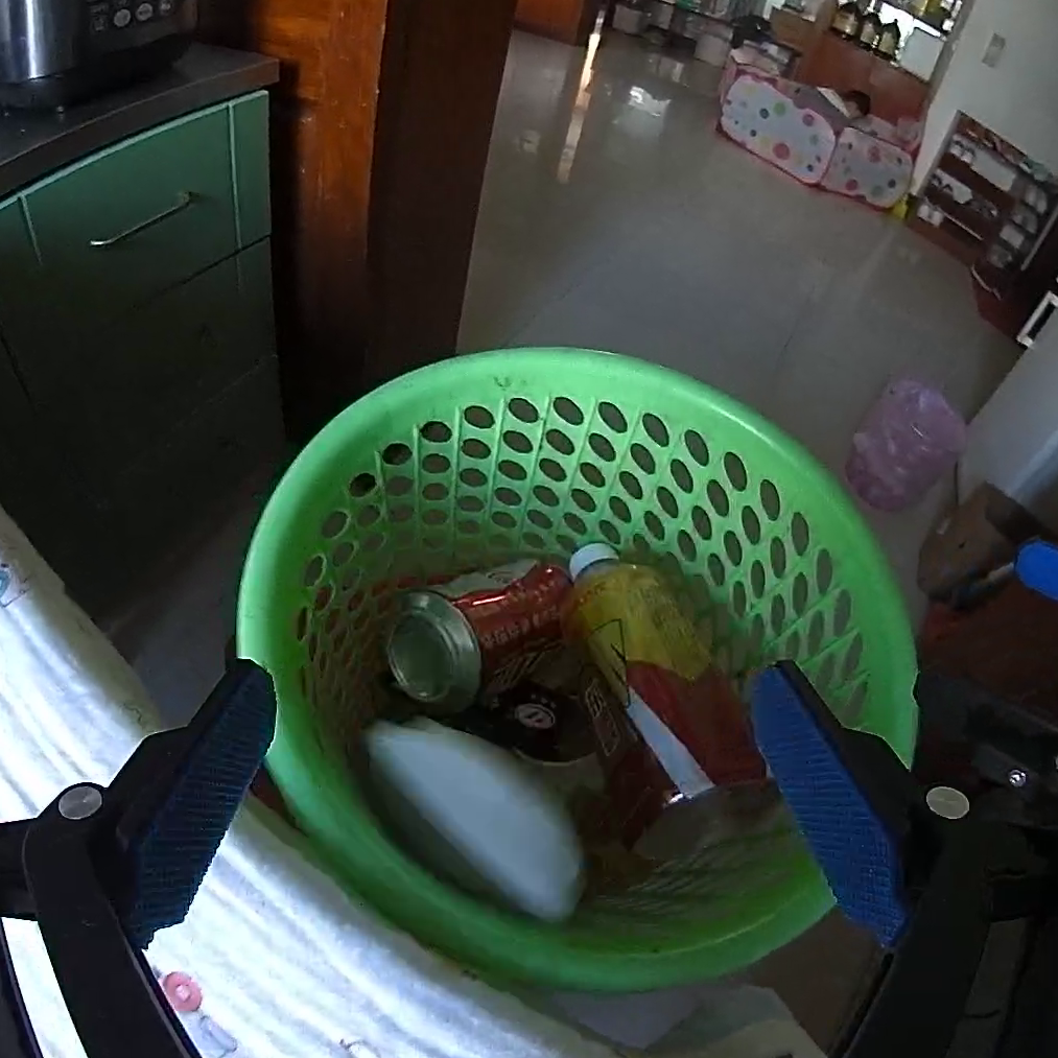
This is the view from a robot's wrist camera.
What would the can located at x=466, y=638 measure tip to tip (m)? 0.093 m
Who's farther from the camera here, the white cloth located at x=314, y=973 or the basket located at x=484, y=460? the basket
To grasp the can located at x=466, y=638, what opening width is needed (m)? 0.062 m
